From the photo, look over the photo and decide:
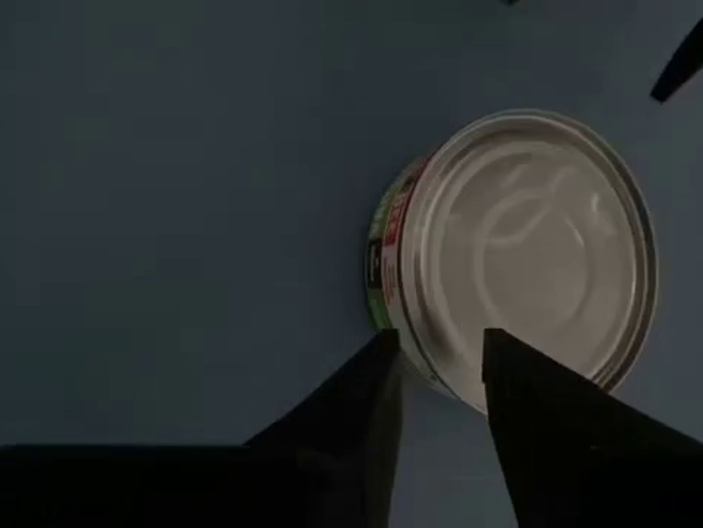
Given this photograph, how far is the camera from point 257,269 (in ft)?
0.447

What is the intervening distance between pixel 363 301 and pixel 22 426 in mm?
90

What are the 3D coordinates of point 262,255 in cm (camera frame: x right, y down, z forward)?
(-2.5, -0.2, 13.7)

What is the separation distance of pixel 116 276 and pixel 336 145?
7.0 centimetres

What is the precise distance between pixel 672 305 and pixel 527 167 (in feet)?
0.370

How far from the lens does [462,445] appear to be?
153 mm

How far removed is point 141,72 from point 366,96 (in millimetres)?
63

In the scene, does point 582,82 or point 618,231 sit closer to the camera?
point 618,231

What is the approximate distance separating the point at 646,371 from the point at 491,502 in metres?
0.083

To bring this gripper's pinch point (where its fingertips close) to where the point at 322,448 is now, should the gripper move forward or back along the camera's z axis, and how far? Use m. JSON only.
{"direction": "back", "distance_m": 0.051}

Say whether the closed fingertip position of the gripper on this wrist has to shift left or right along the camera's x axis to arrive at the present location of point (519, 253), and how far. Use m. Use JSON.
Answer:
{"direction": "right", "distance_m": 0.025}

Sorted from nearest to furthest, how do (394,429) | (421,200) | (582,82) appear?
(394,429)
(421,200)
(582,82)

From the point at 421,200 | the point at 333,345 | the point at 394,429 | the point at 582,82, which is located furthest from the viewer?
the point at 582,82

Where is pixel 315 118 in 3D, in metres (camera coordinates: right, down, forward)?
(-0.010, -0.043, 0.144)

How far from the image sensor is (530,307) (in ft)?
0.415

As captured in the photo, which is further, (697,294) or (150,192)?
(697,294)

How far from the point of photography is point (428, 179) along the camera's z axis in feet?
0.389

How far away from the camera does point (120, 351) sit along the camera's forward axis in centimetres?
12.5

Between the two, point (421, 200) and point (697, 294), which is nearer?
point (421, 200)

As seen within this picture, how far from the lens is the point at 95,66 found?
0.127 meters

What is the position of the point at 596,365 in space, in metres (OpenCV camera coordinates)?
(0.071, 0.029, 0.131)

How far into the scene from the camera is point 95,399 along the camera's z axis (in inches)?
4.84

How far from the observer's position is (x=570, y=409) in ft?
0.210

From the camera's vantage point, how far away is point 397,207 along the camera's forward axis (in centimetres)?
12.6

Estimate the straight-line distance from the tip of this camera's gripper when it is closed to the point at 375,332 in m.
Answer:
0.040

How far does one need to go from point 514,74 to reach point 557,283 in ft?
0.271

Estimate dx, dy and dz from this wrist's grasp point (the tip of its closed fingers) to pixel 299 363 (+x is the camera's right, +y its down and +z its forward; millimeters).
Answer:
(-35, 9, 31)
